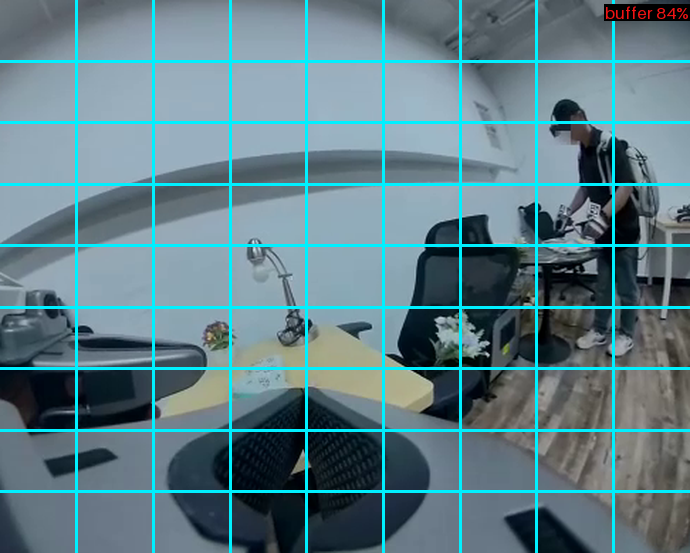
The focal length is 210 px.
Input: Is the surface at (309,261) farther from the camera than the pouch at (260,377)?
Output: Yes.
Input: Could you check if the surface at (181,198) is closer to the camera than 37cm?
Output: No.
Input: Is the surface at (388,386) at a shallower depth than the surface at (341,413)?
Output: No.
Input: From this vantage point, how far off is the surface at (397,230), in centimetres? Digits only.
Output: 140.5
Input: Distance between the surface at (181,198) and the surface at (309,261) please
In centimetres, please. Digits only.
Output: 69.9
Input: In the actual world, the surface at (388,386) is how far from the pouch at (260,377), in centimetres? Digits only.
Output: 28.5
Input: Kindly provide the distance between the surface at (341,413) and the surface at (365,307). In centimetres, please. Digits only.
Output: 120.7
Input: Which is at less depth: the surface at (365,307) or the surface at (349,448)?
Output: surface at (349,448)
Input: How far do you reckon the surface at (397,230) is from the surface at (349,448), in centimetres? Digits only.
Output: 142.7
